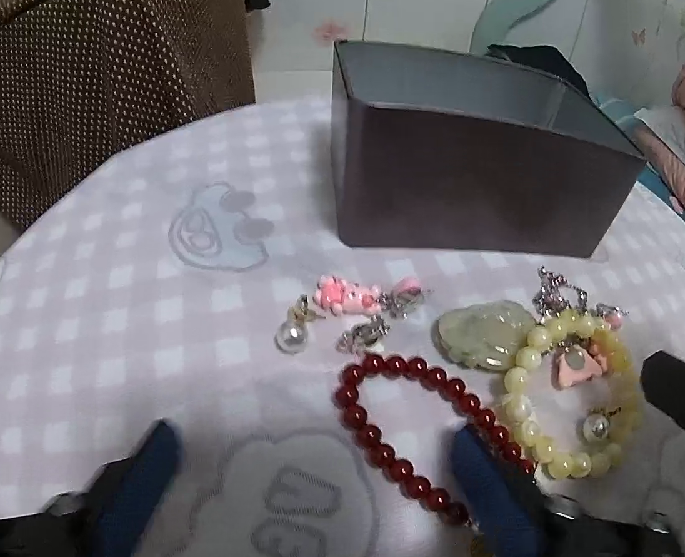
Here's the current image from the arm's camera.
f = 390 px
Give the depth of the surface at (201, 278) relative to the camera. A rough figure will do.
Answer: about 6 inches
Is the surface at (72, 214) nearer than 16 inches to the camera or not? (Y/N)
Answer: Y
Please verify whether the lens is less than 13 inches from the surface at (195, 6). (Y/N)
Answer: N
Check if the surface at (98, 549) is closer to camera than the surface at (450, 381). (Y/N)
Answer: Y
